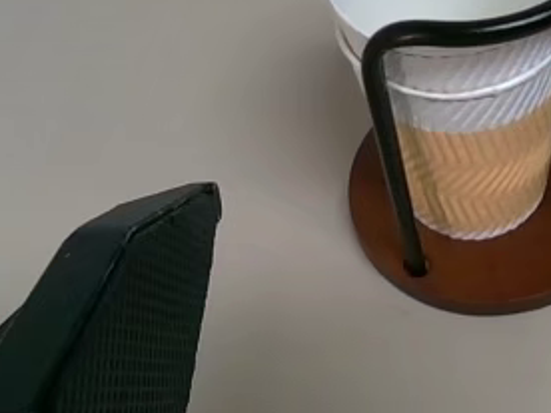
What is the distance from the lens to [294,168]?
303 mm

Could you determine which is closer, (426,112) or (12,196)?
(426,112)

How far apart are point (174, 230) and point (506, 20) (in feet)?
0.391

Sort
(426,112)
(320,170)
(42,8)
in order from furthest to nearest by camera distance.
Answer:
(42,8) → (320,170) → (426,112)

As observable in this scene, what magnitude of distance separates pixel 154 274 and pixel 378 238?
0.635ft

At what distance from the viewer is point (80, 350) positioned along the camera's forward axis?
0.229 ft

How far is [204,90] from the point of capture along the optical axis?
0.338 metres

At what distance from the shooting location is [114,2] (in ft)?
1.272

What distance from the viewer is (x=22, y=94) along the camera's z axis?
1.200ft

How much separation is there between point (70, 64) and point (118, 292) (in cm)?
31.2

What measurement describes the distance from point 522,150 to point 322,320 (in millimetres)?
88

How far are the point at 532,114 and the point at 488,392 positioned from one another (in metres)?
0.087

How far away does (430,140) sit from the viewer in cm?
22.7

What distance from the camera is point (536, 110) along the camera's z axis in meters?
0.218

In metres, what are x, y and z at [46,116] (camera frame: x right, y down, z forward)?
(-0.098, -0.040, 0.354)

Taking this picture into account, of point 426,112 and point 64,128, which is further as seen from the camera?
point 64,128

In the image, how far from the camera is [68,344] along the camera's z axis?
69 millimetres

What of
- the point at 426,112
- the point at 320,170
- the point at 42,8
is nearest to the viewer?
the point at 426,112

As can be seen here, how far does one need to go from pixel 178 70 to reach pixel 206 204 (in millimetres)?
255

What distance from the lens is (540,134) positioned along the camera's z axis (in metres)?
0.230

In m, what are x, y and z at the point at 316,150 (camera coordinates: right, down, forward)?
(0.016, -0.022, 0.305)

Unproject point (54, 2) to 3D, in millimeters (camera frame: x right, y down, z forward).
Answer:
(-110, -102, 400)
